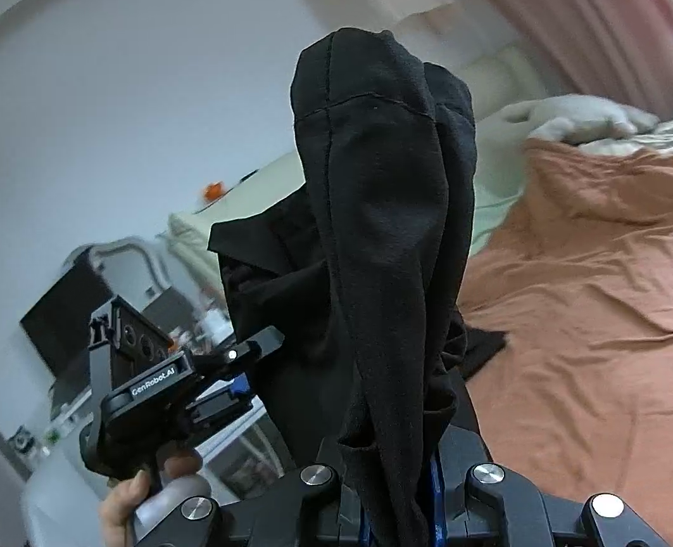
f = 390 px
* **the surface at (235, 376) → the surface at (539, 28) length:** 191.1 cm
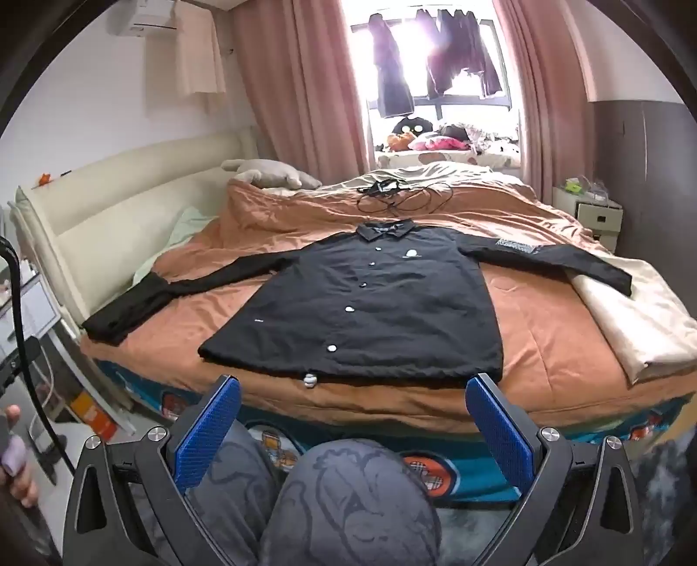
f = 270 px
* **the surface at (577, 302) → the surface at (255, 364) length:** 58.5 cm
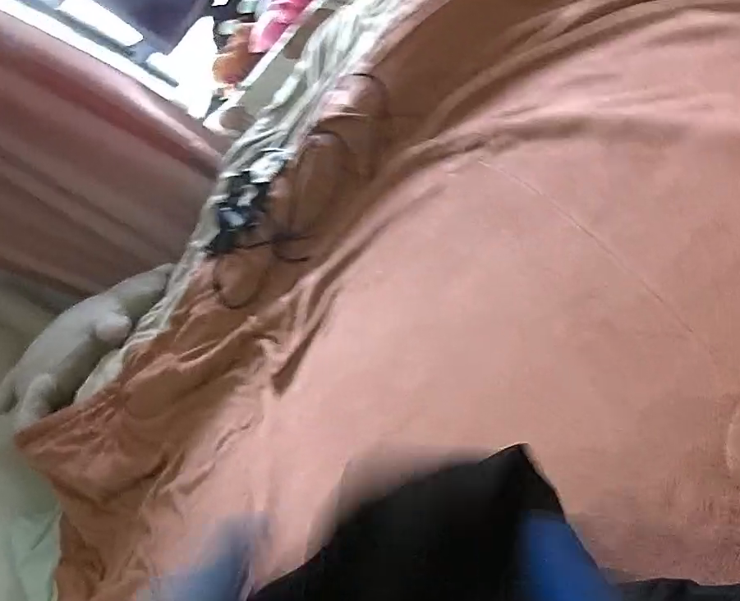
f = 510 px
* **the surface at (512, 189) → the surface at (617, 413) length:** 22.4 cm
